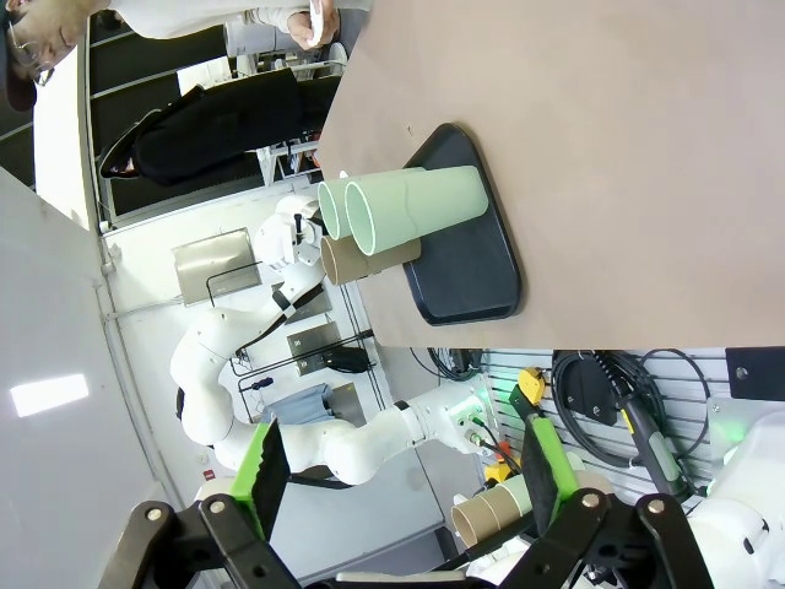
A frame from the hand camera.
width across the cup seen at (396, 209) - 7.2 centimetres
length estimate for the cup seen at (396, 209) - 16.9 centimetres
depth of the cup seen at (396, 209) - 47.3 centimetres
